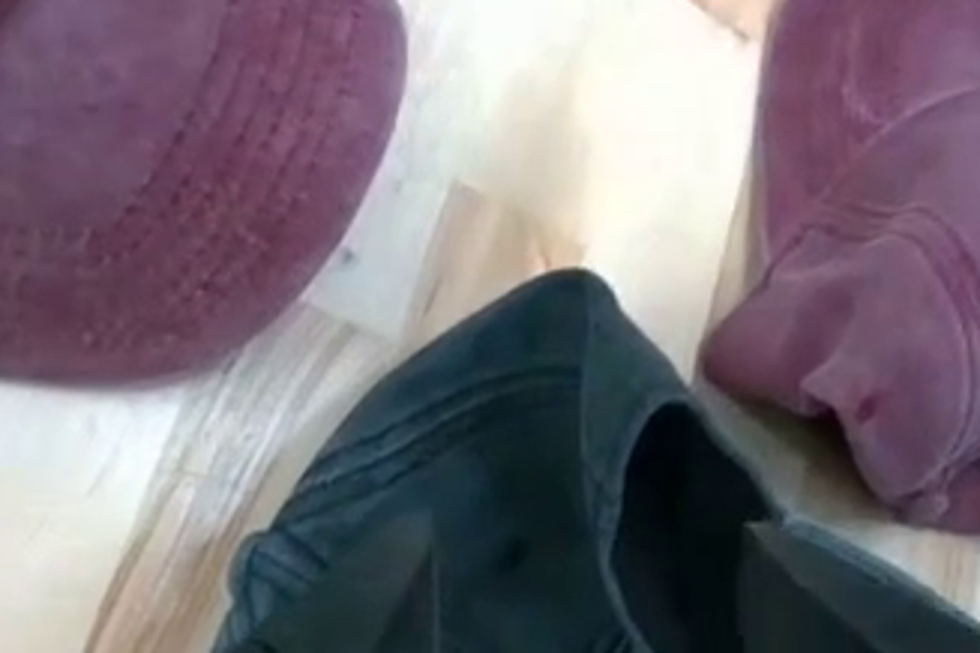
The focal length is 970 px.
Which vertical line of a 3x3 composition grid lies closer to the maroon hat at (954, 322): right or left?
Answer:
right
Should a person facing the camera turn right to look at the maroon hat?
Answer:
no
